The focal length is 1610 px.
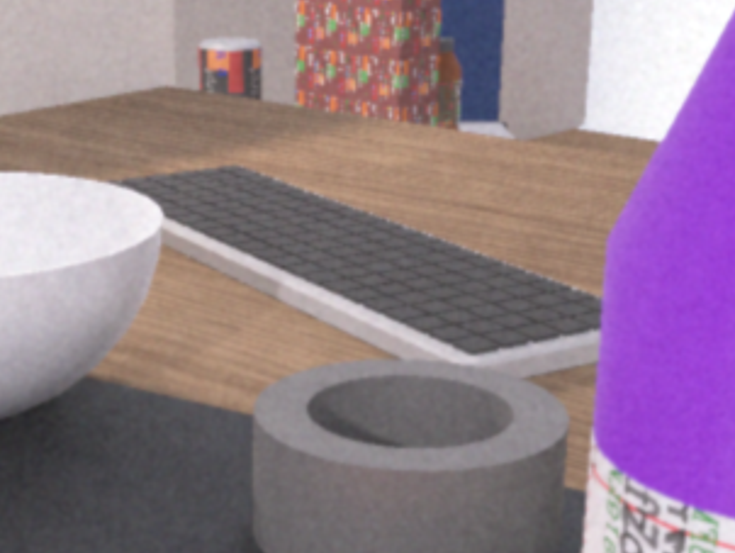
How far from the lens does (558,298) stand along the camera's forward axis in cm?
85.4

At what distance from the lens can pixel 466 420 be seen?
0.629 meters

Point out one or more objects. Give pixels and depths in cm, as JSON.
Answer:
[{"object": "keyboard", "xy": [373, 274], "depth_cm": 89.8}]

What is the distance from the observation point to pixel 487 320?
82.1 centimetres

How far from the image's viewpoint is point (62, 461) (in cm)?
66.1

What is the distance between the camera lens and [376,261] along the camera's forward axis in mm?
917

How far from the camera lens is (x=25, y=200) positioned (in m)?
0.807
